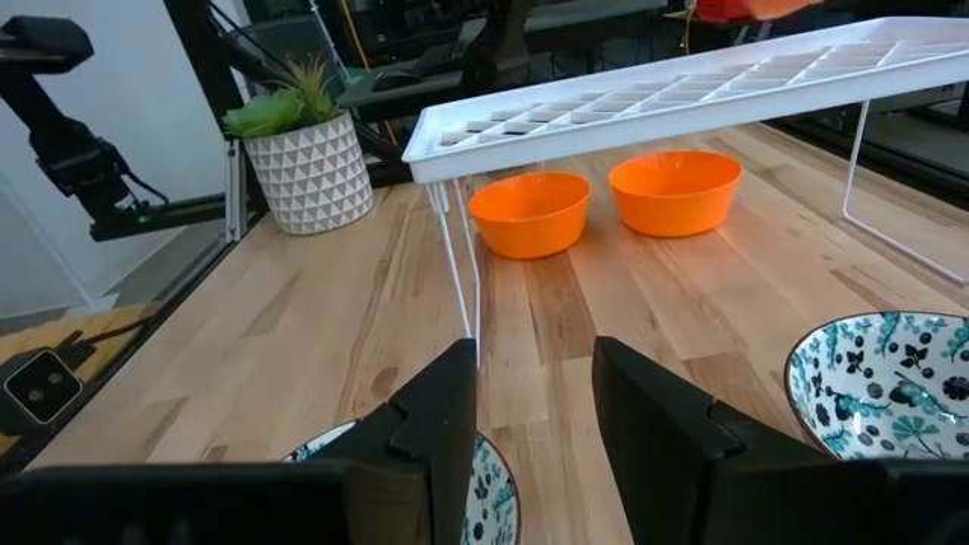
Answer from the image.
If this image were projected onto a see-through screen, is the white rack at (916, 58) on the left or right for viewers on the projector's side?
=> right
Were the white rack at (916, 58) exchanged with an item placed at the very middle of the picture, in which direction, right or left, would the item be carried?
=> right
